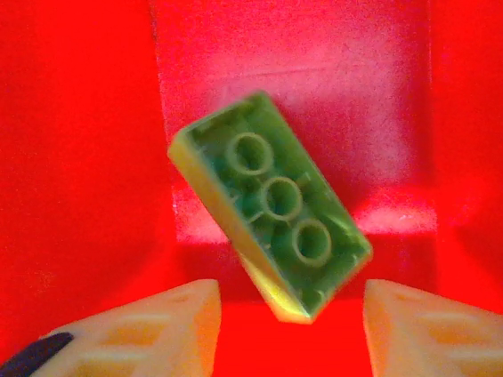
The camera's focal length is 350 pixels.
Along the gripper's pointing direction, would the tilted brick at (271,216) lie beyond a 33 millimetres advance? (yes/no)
no
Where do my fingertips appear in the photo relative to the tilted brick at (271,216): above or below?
below
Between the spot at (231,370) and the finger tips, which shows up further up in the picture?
the finger tips
